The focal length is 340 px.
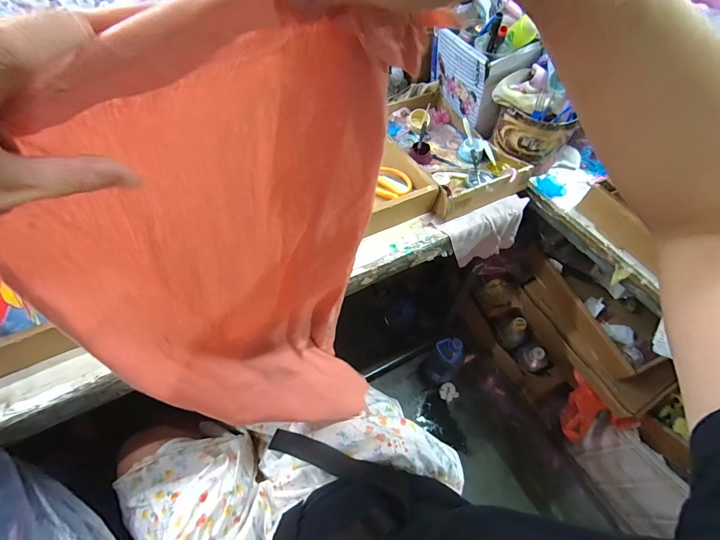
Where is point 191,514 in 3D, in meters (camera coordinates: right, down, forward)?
(-0.213, 0.310, 0.436)

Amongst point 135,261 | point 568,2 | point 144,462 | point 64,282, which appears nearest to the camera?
point 568,2

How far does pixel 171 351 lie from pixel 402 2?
32.7 cm

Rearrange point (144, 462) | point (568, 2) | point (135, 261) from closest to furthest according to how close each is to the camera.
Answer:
point (568, 2) < point (135, 261) < point (144, 462)

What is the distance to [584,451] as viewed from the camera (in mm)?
968

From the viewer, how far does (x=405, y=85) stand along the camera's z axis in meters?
0.78

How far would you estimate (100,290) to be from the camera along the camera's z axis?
248mm

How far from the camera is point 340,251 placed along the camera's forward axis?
0.38 m

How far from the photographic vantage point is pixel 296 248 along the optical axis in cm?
37.1

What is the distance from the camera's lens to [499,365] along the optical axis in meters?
1.02

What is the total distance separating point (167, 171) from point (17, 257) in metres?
0.10

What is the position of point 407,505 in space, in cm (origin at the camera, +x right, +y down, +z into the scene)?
(4.9, 24.4, 35.7)

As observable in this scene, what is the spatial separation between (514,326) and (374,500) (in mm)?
697

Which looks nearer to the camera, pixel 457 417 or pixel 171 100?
pixel 171 100

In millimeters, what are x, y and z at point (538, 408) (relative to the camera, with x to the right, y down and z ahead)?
(565, 439, 1088)

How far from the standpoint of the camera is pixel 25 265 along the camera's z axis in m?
0.20

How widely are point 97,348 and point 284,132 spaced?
214mm

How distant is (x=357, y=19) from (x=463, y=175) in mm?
488

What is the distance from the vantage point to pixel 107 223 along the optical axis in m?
0.24

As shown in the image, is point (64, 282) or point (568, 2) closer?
point (568, 2)

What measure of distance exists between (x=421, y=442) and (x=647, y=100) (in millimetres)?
460

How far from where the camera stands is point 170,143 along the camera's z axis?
0.24 metres

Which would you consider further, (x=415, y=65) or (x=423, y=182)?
(x=423, y=182)
